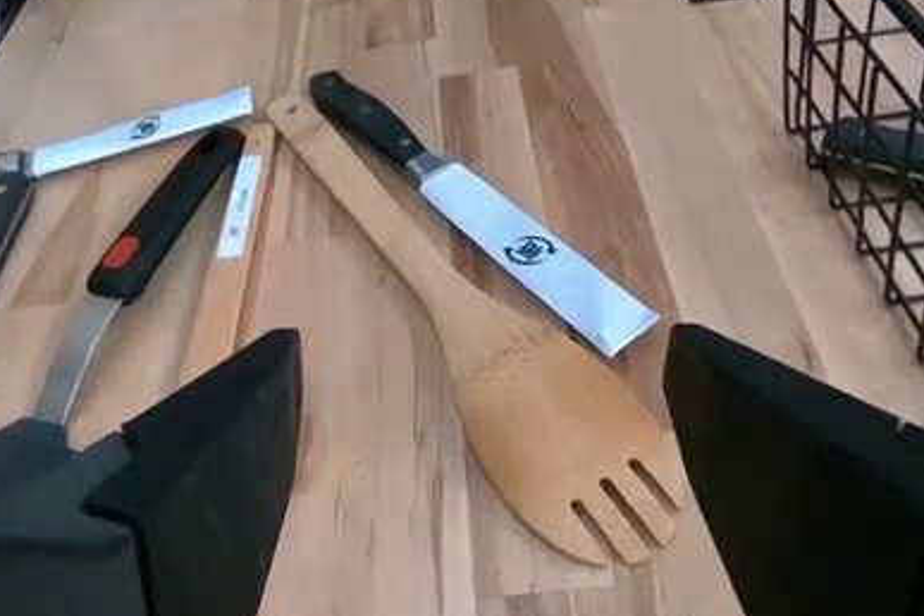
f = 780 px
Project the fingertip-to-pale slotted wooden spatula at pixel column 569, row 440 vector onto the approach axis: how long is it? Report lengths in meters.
0.132 m
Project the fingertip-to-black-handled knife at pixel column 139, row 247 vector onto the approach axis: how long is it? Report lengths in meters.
0.227 m
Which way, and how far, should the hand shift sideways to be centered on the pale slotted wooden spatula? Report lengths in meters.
0.040 m right
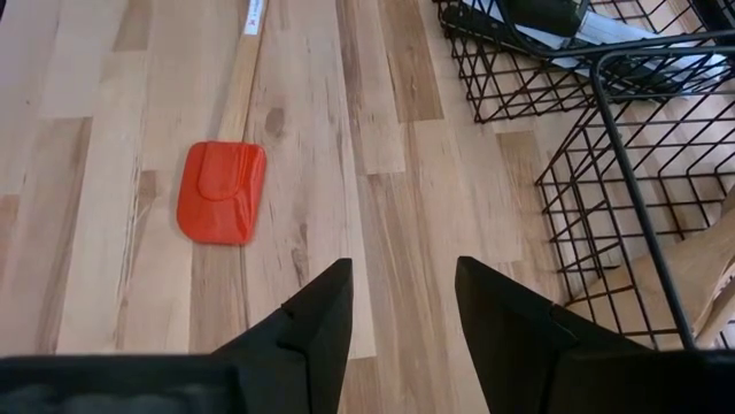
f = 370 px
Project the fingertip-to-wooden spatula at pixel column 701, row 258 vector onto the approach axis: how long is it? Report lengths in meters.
0.137 m
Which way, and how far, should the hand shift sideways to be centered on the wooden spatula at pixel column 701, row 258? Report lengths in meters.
0.220 m right
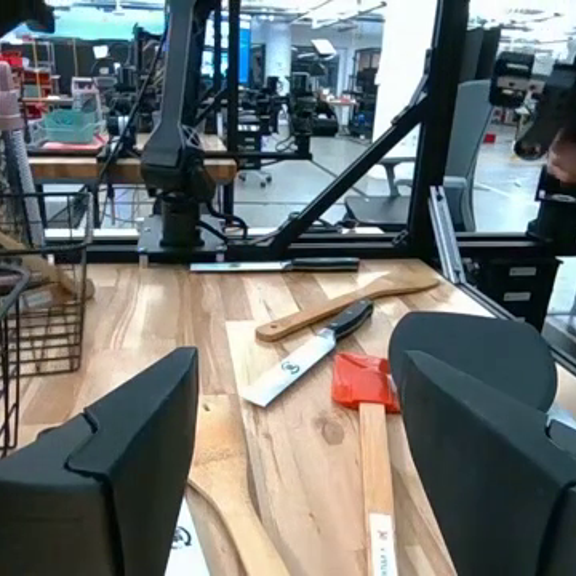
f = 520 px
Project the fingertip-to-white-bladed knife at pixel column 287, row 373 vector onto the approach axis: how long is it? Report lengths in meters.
0.311 m
